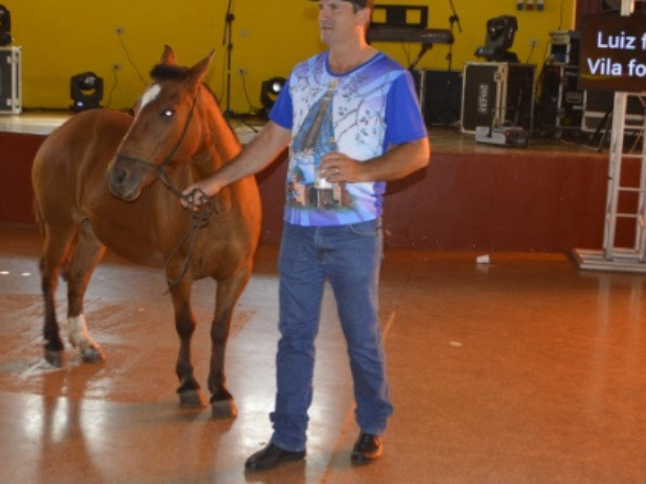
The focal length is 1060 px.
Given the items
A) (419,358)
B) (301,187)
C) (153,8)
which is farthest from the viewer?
(153,8)

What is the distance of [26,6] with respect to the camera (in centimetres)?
1774

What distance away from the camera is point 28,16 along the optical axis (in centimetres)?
1775

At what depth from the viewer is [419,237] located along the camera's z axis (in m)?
9.42

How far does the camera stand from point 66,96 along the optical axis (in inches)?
702

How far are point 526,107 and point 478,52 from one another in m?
1.14

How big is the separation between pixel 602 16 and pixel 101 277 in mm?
4266

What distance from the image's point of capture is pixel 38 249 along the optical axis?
8.68 m

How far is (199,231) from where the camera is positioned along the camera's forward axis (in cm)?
439

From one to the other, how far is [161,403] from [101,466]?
0.83 m

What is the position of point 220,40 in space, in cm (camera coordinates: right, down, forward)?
(-169, -331, 1740)

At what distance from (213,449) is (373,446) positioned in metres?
0.63

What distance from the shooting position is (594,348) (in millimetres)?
6137

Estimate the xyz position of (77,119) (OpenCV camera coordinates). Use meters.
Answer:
(-1.28, -0.63, 5.46)

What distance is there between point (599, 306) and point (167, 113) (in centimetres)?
424

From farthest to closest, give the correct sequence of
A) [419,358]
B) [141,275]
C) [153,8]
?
[153,8], [141,275], [419,358]

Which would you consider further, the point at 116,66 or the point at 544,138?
the point at 116,66

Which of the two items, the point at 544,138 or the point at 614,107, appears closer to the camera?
the point at 614,107

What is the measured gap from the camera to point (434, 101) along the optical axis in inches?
598

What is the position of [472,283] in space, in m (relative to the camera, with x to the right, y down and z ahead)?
(1.11, 0.31, 8.05)

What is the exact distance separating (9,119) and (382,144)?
35.1 ft

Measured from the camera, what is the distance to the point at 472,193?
9327mm

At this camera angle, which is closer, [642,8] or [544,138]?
[642,8]
